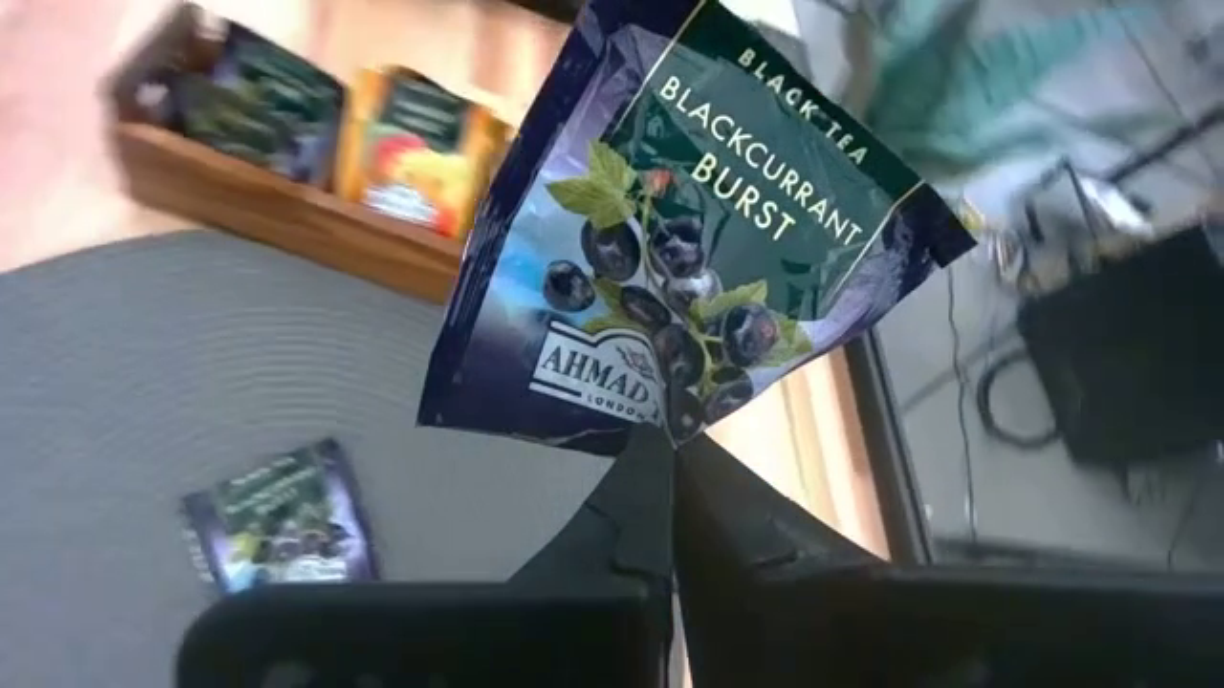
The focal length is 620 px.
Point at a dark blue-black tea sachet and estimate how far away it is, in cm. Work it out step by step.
Pixel: (712, 230)
Endpoints: (504, 432), (811, 88)
Span in pixels = √((811 − 504)² + (432 − 88)²) = 461 px
Real span ≈ 7.5 cm
Depth = focal length × real span / span in pixels = 620 × 7.5 / 461 = 10.1 cm
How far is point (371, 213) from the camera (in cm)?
29.7
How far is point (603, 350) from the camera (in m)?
0.10
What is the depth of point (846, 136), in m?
0.10
